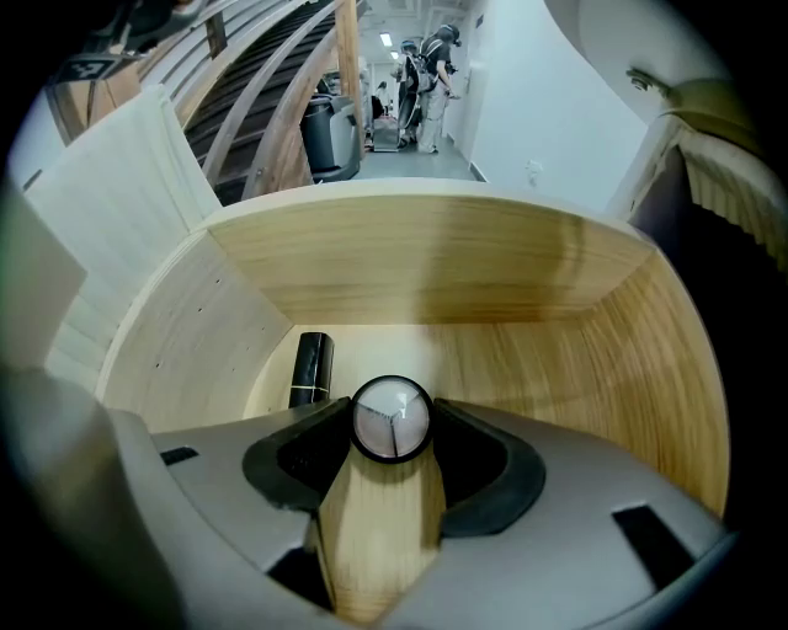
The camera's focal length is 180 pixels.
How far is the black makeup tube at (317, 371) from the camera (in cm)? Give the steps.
Physical size ≈ 2.3 cm
Opposite edges: (294, 368), (330, 373)
Size in pixels = √((330 - 294)² + (373 - 368)²) = 36 px
Distance from the camera = focal length × physical size / size in pixels = 180 × 2.3 / 36 = 11.5 cm
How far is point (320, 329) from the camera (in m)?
0.142
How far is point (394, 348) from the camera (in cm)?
13.4
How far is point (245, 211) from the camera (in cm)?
6.0
